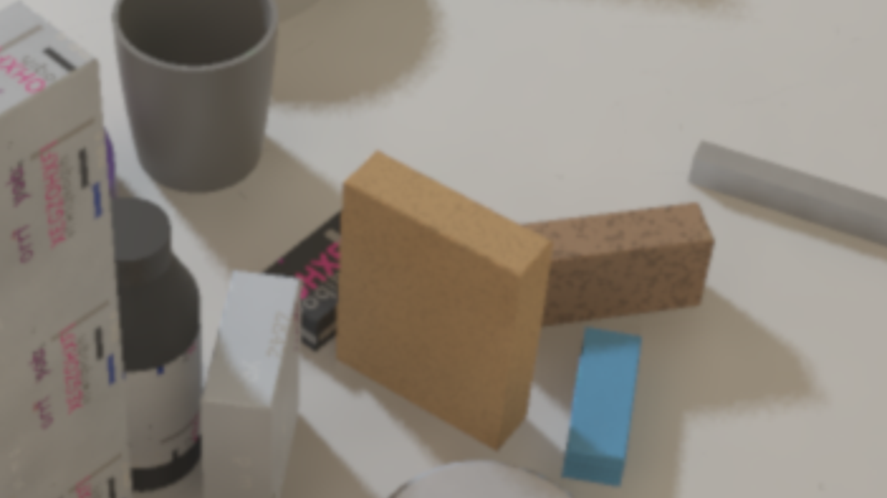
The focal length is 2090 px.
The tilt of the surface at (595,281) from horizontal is 90 degrees.
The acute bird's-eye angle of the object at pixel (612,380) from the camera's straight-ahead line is 5 degrees.
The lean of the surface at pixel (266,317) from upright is 90 degrees.
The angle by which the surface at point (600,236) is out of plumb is 90 degrees.
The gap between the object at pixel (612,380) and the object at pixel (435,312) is 1.6 centimetres.
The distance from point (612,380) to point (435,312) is 8.1 centimetres.
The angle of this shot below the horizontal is 47 degrees.
